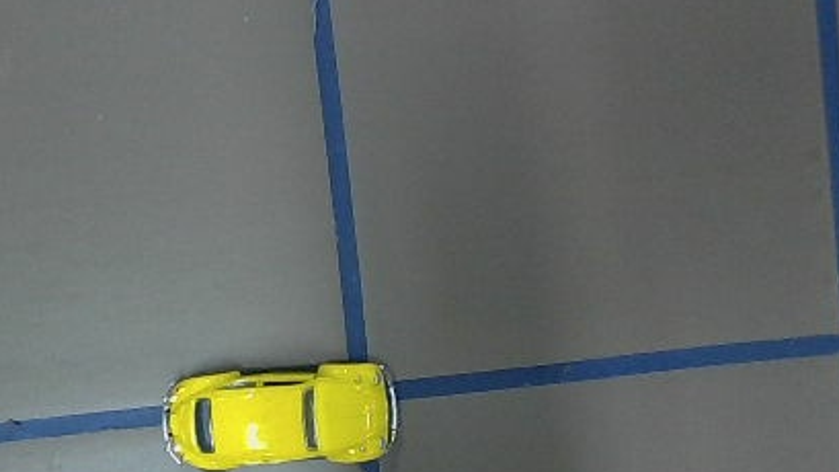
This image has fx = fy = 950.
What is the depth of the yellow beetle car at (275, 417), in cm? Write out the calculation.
True span ≈ 11.1 cm
Edge pixels: (163, 424), (394, 410)
Span in the image = √((394 - 163)² + (424 - 410)²) = 231 px
Depth = focal length × true span / span in the image = 950 × 11.1 / 231 = 45.6 cm
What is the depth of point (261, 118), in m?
0.463
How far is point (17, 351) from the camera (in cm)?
47.3
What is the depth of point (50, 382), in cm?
47.4
